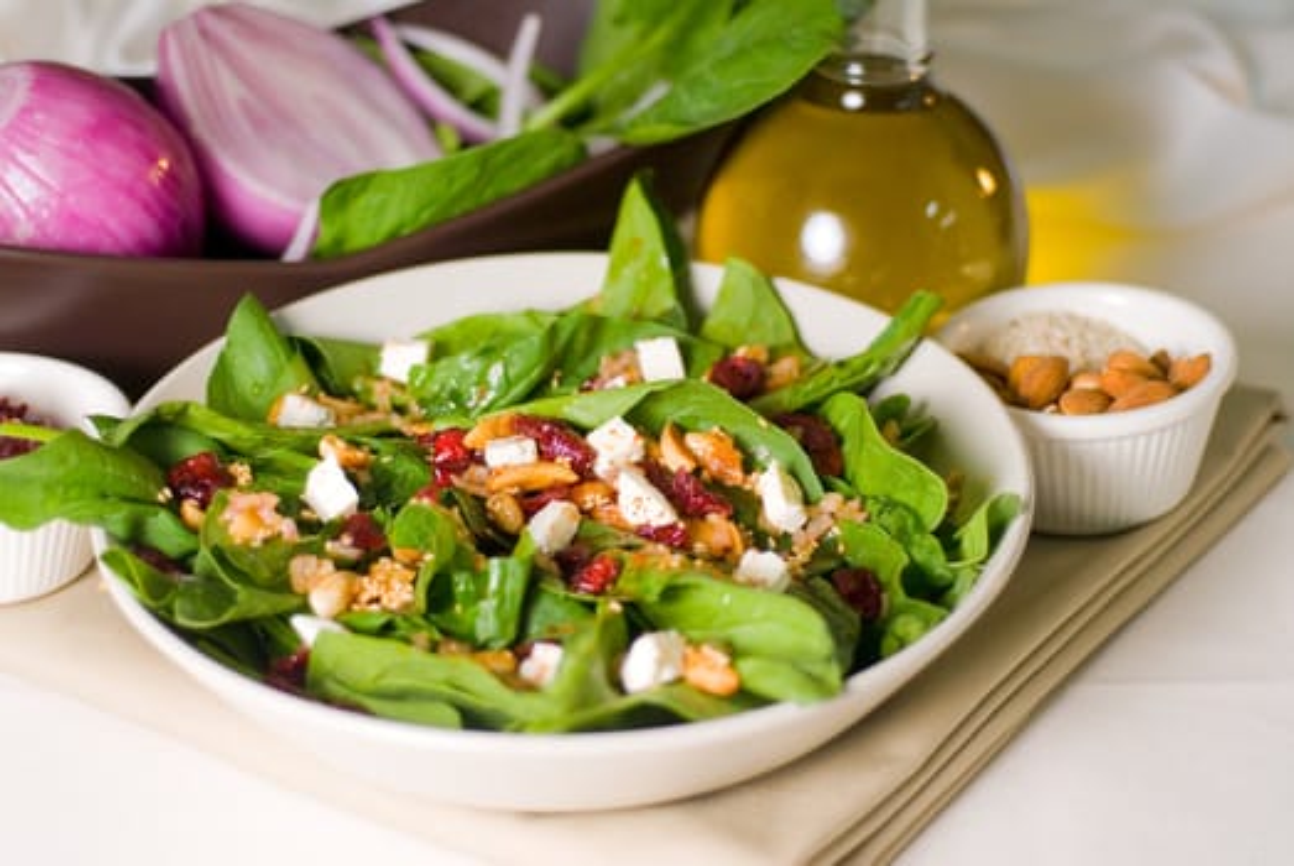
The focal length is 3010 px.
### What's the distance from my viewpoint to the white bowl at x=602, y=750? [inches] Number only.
28.8

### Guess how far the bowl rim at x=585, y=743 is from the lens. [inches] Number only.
28.8

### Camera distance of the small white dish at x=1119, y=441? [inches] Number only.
35.4

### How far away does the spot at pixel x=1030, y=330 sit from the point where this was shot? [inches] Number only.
37.6

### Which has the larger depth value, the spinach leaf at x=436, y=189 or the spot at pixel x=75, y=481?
spinach leaf at x=436, y=189

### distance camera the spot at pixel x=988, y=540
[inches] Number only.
31.9

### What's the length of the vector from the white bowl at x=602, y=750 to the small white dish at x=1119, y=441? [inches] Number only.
9.4

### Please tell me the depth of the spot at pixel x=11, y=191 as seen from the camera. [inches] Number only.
37.1

